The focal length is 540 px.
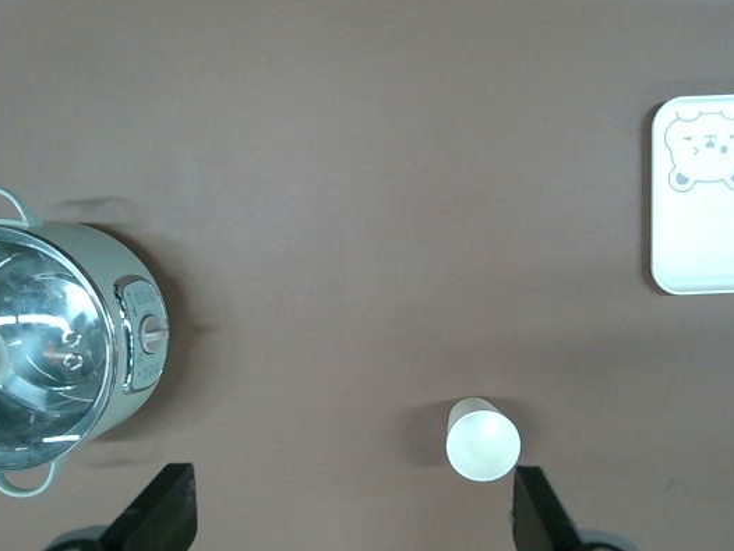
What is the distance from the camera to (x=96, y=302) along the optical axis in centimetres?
52.3

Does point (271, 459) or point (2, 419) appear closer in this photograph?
point (2, 419)

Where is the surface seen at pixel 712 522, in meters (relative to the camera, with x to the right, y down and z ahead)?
(0.420, 0.300, 0.627)

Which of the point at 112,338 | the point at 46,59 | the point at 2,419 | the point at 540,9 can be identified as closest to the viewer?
the point at 112,338

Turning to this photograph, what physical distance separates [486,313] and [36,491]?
1.686ft

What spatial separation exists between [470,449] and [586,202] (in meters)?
0.308

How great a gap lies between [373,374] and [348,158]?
0.255 meters

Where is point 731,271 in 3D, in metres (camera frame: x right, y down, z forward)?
(0.421, -0.005, 0.603)

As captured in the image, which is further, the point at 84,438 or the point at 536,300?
the point at 536,300

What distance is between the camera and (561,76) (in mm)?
607

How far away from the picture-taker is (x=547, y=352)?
0.627 m

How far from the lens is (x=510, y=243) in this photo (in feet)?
2.041

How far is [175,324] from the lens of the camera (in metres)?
0.654

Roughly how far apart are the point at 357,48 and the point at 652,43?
1.087 ft

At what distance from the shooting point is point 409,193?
24.64 inches

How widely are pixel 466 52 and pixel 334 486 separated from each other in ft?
1.751

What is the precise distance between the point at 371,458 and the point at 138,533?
1.837 ft

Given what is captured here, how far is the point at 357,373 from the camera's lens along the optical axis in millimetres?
644

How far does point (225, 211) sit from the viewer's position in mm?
641

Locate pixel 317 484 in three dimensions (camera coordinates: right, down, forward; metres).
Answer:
(-0.060, 0.256, 0.656)

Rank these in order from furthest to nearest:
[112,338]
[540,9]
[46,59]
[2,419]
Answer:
1. [46,59]
2. [540,9]
3. [2,419]
4. [112,338]

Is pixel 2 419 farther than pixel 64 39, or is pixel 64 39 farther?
pixel 64 39

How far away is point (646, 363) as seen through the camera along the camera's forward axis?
24.43 inches
